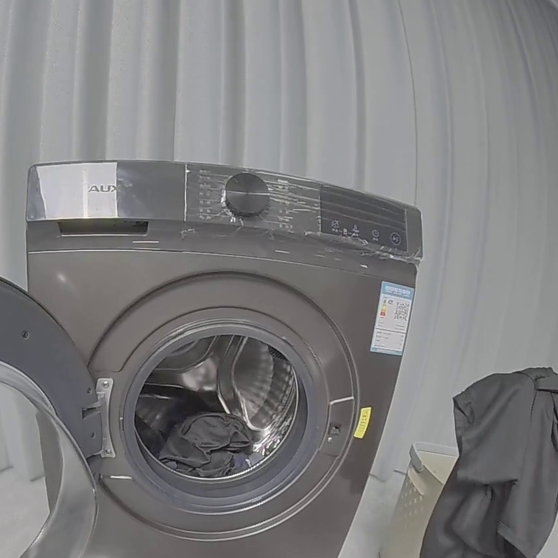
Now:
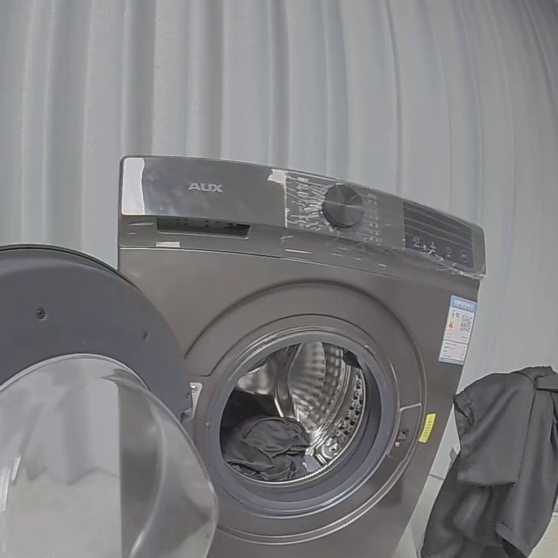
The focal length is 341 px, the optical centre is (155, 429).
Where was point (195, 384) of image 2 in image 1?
[106, 380]
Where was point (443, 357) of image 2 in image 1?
[376, 347]
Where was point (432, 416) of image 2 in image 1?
[367, 410]
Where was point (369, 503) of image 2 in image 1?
[305, 500]
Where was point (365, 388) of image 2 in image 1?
[291, 381]
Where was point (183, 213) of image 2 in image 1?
[84, 215]
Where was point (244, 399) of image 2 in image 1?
[187, 395]
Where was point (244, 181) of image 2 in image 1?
[143, 179]
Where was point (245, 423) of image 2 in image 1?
[186, 420]
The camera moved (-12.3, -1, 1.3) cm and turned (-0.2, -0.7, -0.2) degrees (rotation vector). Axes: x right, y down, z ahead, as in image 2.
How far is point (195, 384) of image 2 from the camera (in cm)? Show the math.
Same point in image 1: (106, 380)
Lens distortion: small
Corrected for the turn = (106, 380) rotated by (0.2, 0.7, 0.2) degrees = (110, 379)
Parallax in x = 110 - 195 = -85 px
Pixels from centre = 110 - 155 = -45 px
Depth = (focal length * move right - pixels from centre * move ahead) / parallax = (341 * (-12.3) - (-45) * 1.3) / (-85) = (-4194.3 - (-58.5)) / (-85) = -4135.8 / (-85) = 48.7 cm
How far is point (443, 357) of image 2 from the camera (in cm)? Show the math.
Same point in image 1: (376, 347)
Lens distortion: too large to triangulate
Estimated depth ~ 45.6 cm
